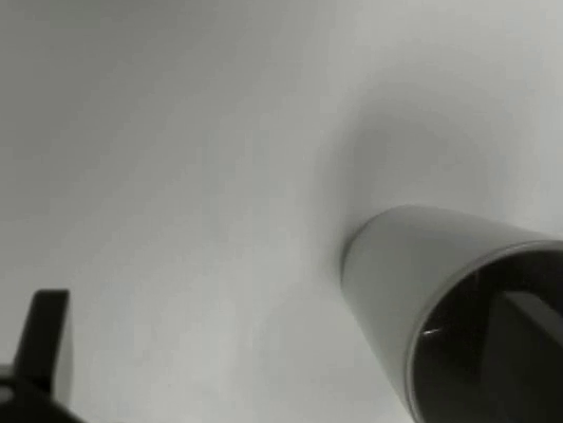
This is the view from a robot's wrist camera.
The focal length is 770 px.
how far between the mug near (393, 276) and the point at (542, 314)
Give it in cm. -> 14.6 centimeters
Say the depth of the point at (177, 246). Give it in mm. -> 371 millimeters
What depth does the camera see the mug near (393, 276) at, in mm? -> 300 millimeters
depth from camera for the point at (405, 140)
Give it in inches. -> 14.9 inches
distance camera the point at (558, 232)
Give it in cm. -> 39.7 centimeters
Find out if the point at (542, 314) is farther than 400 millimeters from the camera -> no
